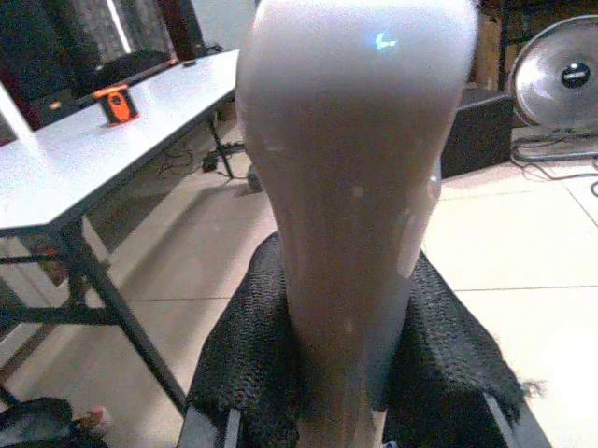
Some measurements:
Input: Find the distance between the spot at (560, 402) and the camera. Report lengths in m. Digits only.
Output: 0.749
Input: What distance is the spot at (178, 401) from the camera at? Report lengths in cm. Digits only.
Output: 71.0
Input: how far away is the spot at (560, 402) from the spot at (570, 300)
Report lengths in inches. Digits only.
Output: 11.0
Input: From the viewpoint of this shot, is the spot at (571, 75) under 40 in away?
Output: No.
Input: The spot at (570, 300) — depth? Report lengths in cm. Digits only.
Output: 92.0
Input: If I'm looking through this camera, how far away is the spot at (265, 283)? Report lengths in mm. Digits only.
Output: 68
